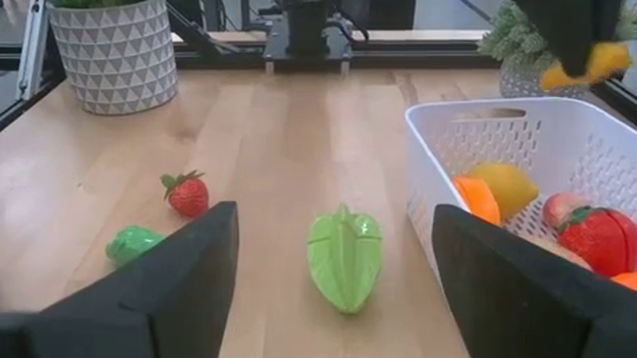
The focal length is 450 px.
- Estimate the camera's range to pixel (473,196). Answer in centimetres.
- The depth is 31.3 centimeters.
- Estimate the camera's range to pixel (200,165). Answer in centimetres.
- The depth is 43.2 centimeters.
- Estimate the camera's range to pixel (623,126). Answer in centimetres.
- The depth is 33.1 centimeters.
- Estimate the camera's range to pixel (351,132). Answer in centimetres.
- The depth is 49.3 centimeters.
- Estimate the camera's range to pixel (523,175). Answer in centimetres.
- The depth is 34.8 centimeters.
- Estimate the camera's range to pixel (521,346). Answer in centimetres.
- The depth is 7.8 centimeters.
- Checking: how far is pixel (13,190) from my camera right now? Answer in centimetres.
- The camera is 39.4 centimeters from pixel (13,190).
